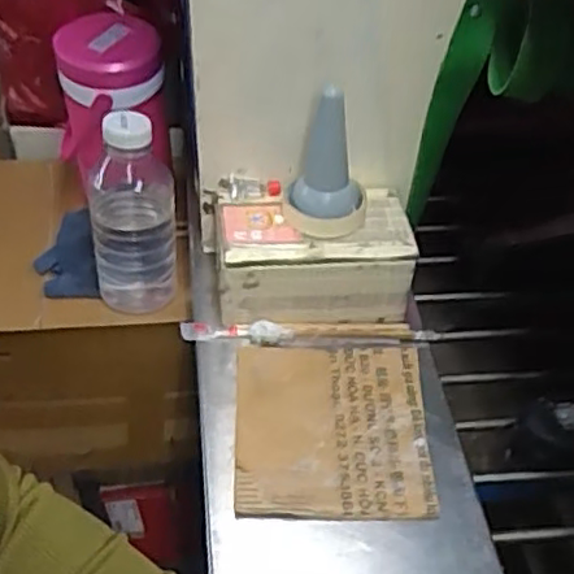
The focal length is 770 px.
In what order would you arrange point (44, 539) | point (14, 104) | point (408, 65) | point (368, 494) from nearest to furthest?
point (44, 539)
point (368, 494)
point (408, 65)
point (14, 104)

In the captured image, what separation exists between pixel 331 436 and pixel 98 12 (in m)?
0.605

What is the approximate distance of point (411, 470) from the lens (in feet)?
2.181

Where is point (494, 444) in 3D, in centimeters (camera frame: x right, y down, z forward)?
(24.9, 19.1, 89.8)

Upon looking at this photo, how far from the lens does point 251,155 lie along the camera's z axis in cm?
83.0

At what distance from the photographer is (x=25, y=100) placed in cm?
114.8

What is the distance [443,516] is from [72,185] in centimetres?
66.1

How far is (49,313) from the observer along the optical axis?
0.933 meters

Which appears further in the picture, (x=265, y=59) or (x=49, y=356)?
(x=49, y=356)

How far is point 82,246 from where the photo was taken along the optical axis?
995 mm

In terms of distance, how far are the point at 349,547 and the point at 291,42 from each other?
47.1 cm

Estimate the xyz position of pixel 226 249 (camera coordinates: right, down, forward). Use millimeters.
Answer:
(-59, -34, 763)

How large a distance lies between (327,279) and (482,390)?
0.733ft

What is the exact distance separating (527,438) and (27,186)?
2.423 feet

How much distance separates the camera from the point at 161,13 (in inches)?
41.62

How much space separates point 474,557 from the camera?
61.5cm

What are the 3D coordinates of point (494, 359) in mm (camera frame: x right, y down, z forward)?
(255, 90, 931)

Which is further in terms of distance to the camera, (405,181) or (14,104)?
(14,104)

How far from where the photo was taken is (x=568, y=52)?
2.395 ft

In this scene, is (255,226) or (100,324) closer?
(255,226)

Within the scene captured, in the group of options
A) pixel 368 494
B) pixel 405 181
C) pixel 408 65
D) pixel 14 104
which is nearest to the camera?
pixel 368 494

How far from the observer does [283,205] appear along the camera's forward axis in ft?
2.624

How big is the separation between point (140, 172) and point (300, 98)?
0.642 feet
